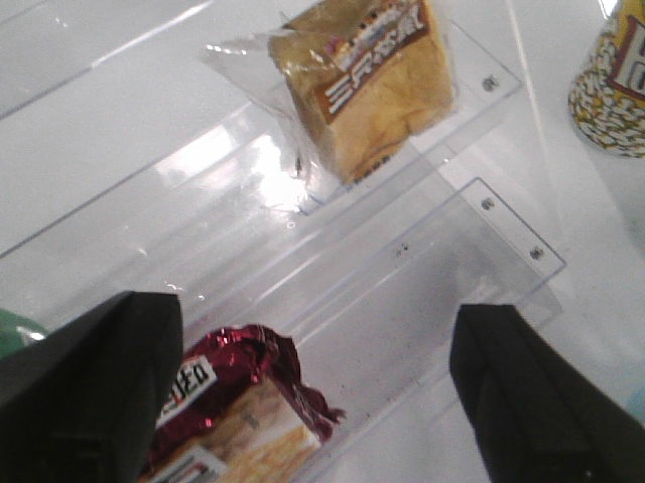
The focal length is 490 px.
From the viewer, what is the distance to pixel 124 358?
8.5 cm

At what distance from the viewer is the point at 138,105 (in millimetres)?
412

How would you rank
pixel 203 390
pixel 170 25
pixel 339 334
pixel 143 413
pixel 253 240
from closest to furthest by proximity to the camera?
pixel 143 413
pixel 203 390
pixel 339 334
pixel 253 240
pixel 170 25

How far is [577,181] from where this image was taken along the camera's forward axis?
0.372m

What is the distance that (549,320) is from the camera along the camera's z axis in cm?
33.1

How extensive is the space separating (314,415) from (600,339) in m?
0.201

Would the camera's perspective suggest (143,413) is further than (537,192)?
No

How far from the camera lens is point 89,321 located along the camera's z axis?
0.299 ft

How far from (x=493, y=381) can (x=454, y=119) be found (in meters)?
0.339

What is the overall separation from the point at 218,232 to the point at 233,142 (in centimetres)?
7.9

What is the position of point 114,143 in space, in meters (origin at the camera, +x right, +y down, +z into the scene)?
(-0.167, -0.061, 0.397)

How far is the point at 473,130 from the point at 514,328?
318mm

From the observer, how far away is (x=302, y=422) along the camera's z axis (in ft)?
0.789

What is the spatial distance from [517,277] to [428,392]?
102 millimetres

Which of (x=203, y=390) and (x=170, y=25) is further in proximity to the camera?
(x=170, y=25)

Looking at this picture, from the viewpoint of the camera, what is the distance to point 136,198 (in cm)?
37.5

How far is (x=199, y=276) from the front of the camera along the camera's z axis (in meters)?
0.348

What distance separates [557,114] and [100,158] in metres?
0.364

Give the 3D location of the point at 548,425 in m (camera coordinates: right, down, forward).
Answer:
(0.033, 0.030, 0.072)

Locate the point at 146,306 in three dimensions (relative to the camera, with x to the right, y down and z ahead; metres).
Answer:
(-0.037, 0.018, 0.103)

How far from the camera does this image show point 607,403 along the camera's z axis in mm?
77

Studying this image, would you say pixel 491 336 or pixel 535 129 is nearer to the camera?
pixel 491 336

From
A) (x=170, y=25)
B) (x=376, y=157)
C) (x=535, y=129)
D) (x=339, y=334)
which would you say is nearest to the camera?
(x=376, y=157)
